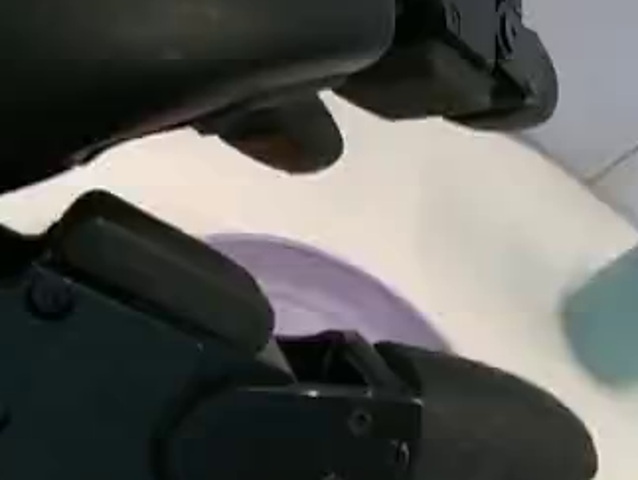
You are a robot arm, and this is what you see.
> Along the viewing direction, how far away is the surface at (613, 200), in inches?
Roughly 21.8 inches.
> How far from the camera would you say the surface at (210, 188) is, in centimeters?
Roughly 35.9 centimeters.
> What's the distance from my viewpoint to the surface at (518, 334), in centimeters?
42.1 centimeters.
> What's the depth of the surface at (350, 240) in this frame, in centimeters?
39.0 centimeters.
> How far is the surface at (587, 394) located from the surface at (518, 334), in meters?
It comes to 0.054 meters.
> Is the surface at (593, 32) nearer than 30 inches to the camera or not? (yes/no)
yes
